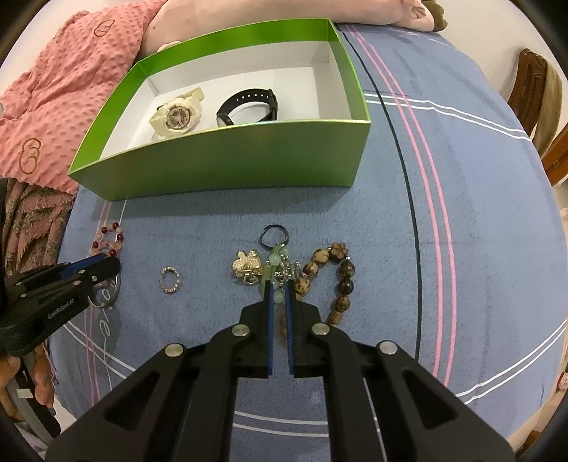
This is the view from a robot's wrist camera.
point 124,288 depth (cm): 16.8
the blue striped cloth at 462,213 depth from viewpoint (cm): 14.8
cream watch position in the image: 176,116
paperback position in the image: not in frame
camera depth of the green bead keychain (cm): 15.6
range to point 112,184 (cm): 16.6
